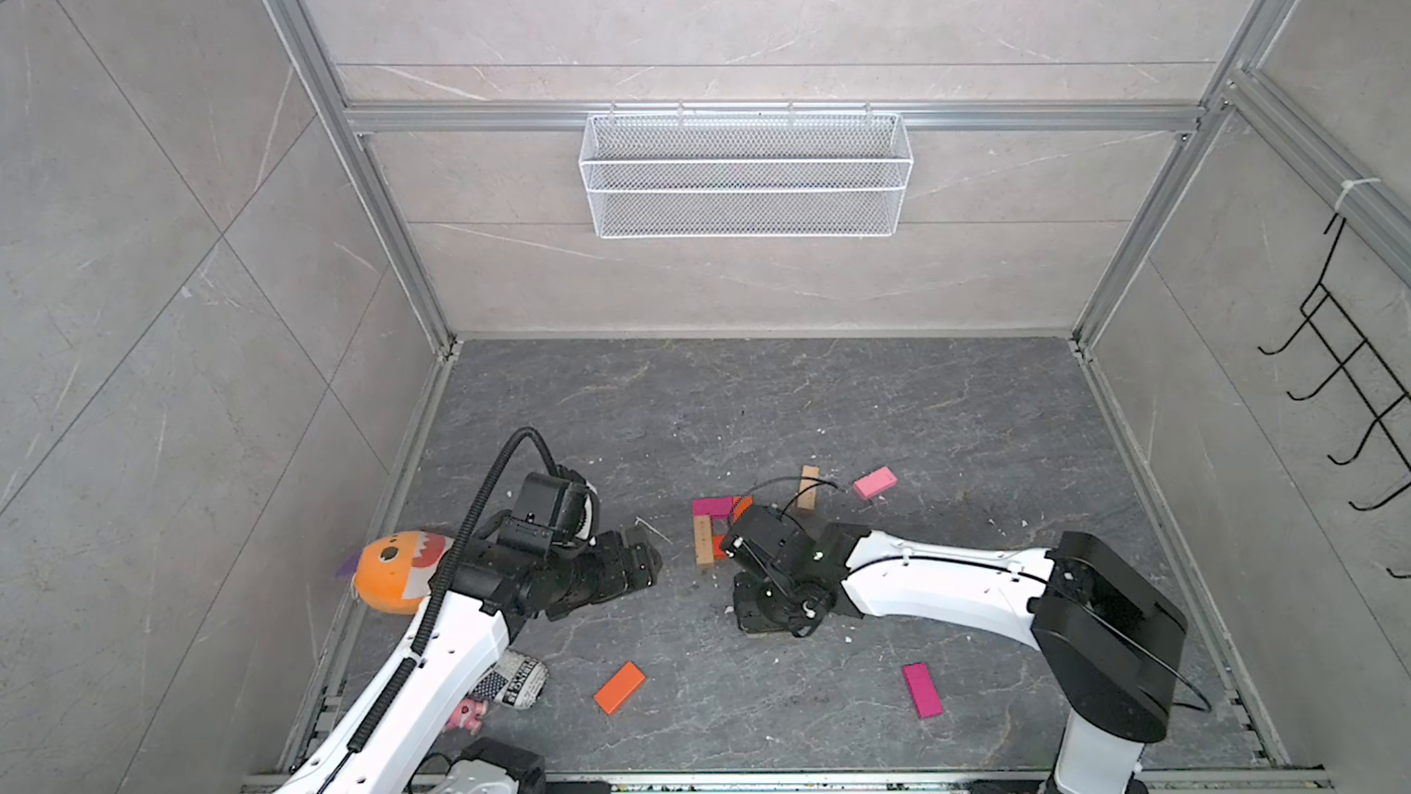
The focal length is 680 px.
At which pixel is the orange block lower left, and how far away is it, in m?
(628, 677), 0.840 m
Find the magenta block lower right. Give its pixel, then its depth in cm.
(927, 704), 83.0 cm
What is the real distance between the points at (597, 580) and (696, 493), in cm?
34.2
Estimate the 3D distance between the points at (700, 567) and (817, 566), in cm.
33.6
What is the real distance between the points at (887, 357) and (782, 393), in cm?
20.9
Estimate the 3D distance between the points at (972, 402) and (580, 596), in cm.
74.7
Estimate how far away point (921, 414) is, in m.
1.12
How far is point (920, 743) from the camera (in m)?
0.81
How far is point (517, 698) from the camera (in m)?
0.81
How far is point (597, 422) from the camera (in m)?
1.11
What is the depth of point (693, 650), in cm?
87.4
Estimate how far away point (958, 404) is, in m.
1.14
